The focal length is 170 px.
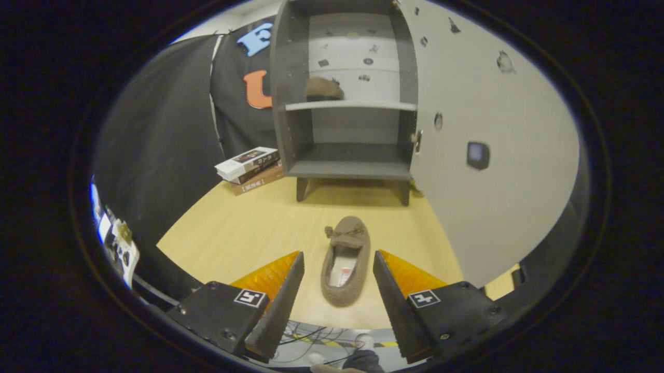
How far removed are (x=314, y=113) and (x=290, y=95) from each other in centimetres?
25.5

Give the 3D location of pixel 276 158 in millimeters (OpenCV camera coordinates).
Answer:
(-291, -164, 756)

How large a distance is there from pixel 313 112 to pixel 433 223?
2.195 ft

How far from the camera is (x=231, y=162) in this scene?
622mm

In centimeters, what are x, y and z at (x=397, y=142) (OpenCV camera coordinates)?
(26.3, -23.2, 67.1)

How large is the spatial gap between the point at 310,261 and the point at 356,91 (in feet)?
2.181

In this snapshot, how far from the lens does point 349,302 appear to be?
0.237 m

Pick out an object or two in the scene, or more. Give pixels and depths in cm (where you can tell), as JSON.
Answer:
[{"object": "pale wooden desk", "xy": [244, 228], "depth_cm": 43.2}, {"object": "grey wooden shoe cabinet", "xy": [348, 98]}, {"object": "dark square knob", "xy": [478, 155]}, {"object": "bow", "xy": [333, 233], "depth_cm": 35.5}]

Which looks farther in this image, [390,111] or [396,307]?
[390,111]

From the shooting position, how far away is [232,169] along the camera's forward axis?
55.9 cm

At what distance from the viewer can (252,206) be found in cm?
54.1

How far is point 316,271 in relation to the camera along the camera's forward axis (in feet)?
1.014

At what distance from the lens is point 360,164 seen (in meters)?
0.509

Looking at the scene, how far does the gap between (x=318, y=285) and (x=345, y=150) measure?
523mm

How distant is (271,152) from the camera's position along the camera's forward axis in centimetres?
71.6

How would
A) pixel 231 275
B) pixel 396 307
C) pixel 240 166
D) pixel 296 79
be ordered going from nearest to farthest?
pixel 396 307
pixel 231 275
pixel 296 79
pixel 240 166

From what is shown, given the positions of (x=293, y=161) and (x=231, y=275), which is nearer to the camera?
(x=231, y=275)

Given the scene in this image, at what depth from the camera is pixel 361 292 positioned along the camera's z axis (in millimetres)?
257
